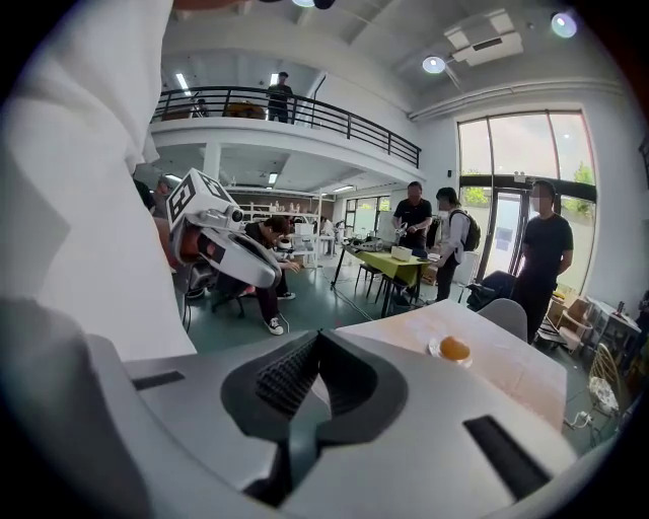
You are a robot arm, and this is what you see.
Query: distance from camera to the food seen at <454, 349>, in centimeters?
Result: 31.9 centimeters
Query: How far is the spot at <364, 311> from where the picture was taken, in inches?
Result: 73.7 inches
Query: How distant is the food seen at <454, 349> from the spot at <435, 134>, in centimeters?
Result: 566.7 centimeters
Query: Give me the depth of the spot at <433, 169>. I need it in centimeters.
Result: 355.9 centimeters
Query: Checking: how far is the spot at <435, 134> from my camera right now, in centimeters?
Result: 321.9 centimeters
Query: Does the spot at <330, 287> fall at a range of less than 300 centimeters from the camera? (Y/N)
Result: Y
